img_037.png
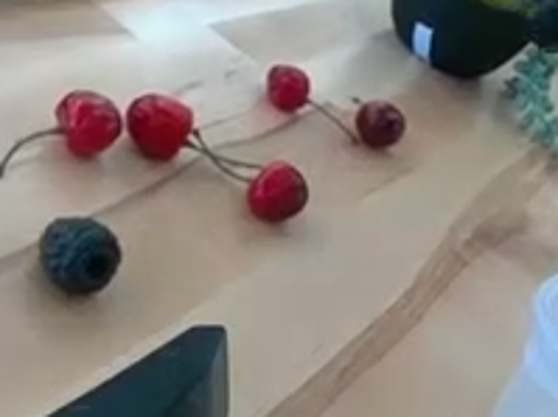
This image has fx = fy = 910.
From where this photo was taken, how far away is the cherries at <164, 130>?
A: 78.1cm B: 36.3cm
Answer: B
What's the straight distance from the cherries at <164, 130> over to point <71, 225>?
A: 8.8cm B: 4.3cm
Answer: A
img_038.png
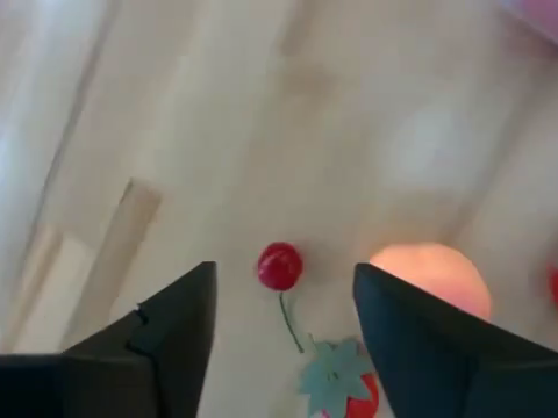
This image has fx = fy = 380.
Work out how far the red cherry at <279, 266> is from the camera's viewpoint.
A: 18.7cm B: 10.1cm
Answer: A
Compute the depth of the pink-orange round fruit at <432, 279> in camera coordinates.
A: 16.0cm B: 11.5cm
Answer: A
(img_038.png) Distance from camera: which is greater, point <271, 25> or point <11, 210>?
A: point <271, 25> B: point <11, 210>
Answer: B
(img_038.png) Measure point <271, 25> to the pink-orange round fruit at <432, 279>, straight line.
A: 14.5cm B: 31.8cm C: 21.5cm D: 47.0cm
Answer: A
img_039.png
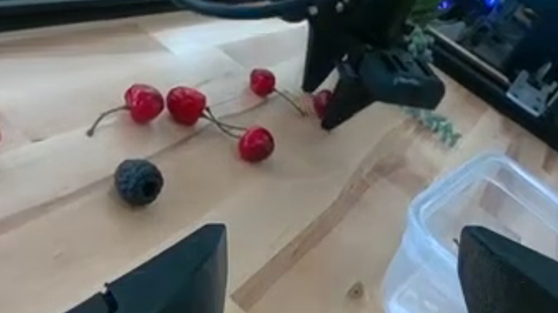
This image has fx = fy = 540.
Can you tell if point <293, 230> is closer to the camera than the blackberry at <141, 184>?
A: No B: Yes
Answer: A
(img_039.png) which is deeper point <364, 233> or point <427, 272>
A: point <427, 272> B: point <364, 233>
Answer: B
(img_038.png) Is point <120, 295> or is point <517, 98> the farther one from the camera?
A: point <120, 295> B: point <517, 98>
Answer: A
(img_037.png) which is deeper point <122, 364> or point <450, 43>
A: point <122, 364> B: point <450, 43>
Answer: B
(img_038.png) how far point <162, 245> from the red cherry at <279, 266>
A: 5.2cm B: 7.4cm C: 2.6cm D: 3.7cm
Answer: B
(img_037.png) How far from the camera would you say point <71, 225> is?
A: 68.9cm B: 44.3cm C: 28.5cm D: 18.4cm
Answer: C
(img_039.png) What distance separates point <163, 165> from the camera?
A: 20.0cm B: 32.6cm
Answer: B
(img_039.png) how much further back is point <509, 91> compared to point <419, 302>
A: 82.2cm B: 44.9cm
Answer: B
